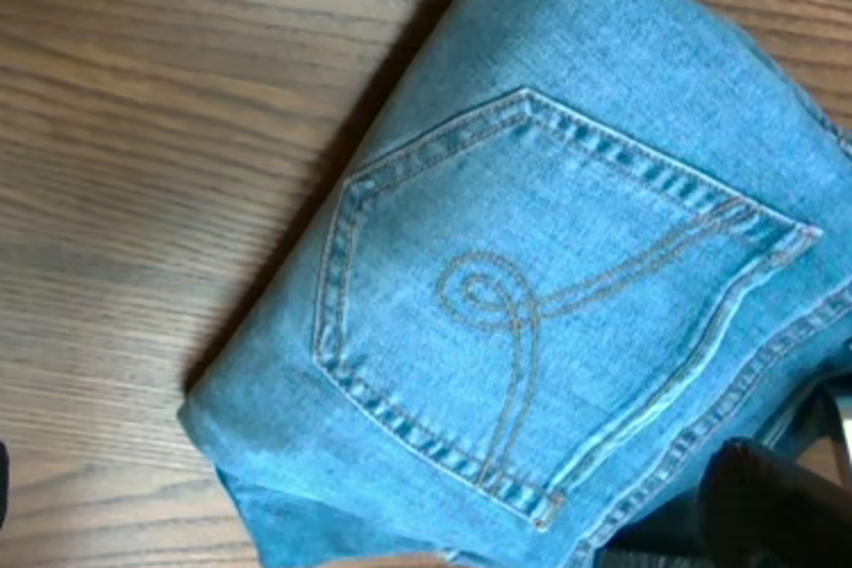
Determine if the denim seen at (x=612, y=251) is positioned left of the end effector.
No.

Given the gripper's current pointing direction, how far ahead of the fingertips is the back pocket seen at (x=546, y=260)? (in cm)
13.0 centimetres in the pointing direction.

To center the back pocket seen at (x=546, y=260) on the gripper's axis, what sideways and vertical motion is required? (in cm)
You'd move 5.9 centimetres to the right and 4.6 centimetres down.

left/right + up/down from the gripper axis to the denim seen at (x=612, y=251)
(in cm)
Aligning the claw with the denim seen at (x=612, y=251) in the gripper frame takes 8.1 centimetres to the right and 4.4 centimetres down.

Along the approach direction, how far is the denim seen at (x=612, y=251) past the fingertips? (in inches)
Roughly 5.3 inches ahead of the tips.

